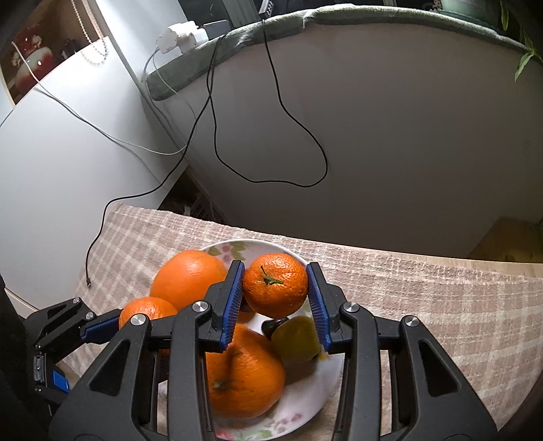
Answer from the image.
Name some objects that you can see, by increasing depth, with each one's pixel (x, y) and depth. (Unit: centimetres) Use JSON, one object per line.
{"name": "large orange fruit", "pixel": [154, 308], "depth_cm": 8.9}
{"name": "large orange fruit", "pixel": [245, 380], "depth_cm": 9.2}
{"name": "large orange fruit", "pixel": [275, 286], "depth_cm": 10.1}
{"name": "yellow green fruit", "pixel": [296, 339], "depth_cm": 11.2}
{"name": "large orange fruit", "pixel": [185, 279], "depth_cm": 13.1}

